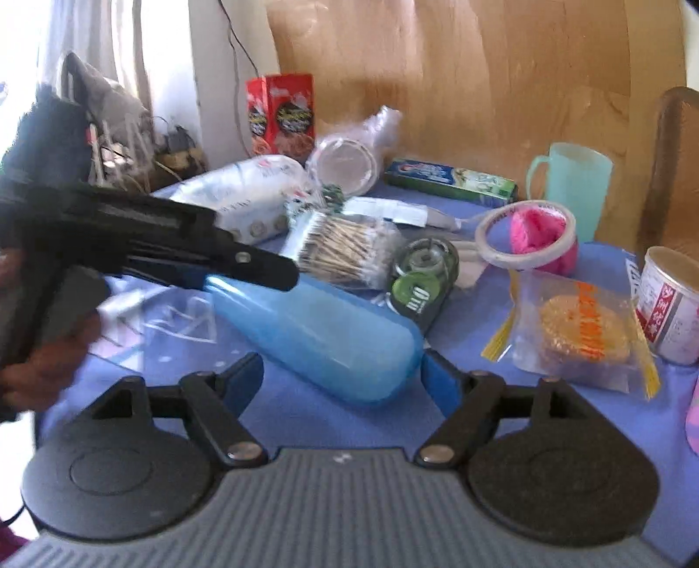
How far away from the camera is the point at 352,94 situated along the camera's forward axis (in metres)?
0.55

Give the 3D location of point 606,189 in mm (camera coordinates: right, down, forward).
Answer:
(297, -96, 261)

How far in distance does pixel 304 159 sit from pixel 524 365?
1.521 ft

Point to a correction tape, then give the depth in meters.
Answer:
[420,284], 0.205 meters

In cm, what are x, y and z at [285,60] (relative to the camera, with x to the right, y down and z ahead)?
(-12.6, -48.4, 60.3)

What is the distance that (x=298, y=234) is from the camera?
10.29 inches

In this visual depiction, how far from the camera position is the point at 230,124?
0.76 meters

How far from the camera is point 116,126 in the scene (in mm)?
663

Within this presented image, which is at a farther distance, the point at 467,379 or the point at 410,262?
the point at 410,262

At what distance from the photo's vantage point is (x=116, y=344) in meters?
0.19

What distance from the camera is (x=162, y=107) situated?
789 millimetres

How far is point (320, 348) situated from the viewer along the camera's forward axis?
134mm

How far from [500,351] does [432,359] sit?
0.244 feet

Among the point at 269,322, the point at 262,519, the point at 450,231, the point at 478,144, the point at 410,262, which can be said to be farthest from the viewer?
the point at 478,144

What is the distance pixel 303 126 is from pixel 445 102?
23.3cm

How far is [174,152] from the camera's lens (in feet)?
2.25

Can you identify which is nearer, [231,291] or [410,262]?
[231,291]

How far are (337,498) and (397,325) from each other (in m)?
0.09
